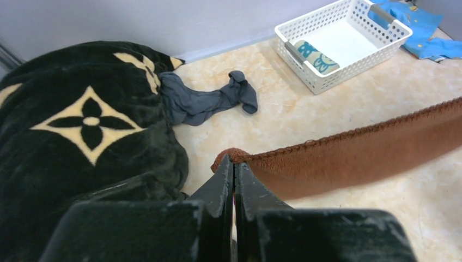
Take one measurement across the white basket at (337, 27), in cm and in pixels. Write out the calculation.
True size ≈ 30.7 cm
Edge pixels: (288, 64), (389, 14)
Size in pixels = √((389 − 288)² + (64 − 14)²) = 113 px
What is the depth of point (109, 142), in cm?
36.9
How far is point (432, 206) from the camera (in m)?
0.47
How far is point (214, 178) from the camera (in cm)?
10.3
